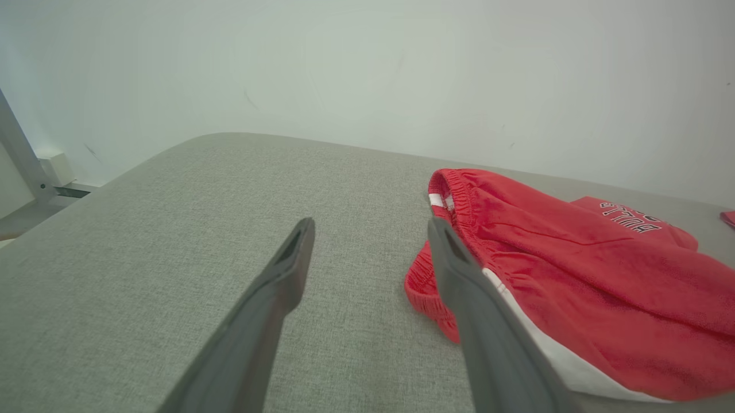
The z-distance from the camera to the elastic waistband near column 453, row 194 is 28.4 cm.
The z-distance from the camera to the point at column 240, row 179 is 32.4 cm.
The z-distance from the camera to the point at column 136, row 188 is 30.4 cm.
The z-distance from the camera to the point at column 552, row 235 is 25.1 cm.
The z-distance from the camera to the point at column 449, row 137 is 61.3 cm.
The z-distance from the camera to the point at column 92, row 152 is 67.7 cm.
